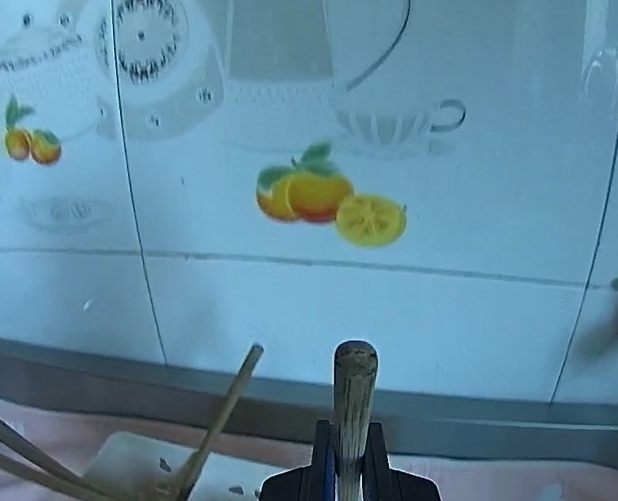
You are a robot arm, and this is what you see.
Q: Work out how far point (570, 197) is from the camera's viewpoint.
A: The camera is separated from point (570, 197) by 27.7 centimeters.
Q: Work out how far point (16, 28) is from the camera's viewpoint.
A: The camera is separated from point (16, 28) by 30.1 centimeters.
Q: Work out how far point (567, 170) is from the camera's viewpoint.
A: The camera is separated from point (567, 170) by 27.1 centimeters.
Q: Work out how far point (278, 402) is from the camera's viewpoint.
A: The camera is separated from point (278, 402) by 37.0 centimeters.
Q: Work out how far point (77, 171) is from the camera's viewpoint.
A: The camera is separated from point (77, 171) by 34.5 centimeters.
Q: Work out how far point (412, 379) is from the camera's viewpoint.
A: The camera is separated from point (412, 379) by 36.3 centimeters.
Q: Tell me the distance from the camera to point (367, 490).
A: The photo places point (367, 490) at a depth of 8.7 centimeters.
